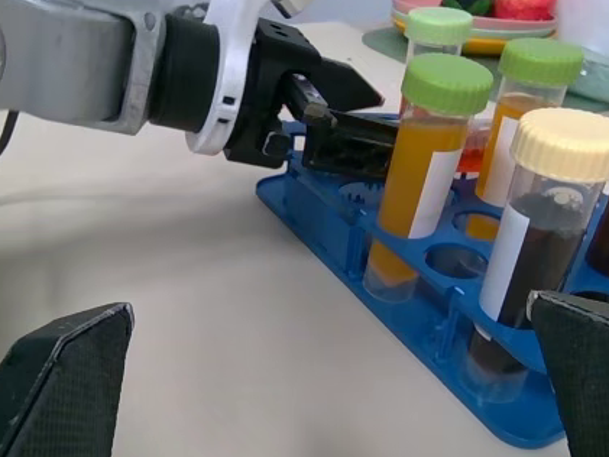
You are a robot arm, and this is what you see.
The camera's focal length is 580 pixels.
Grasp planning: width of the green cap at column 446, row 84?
3.4 centimetres
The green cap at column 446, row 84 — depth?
22.2 centimetres
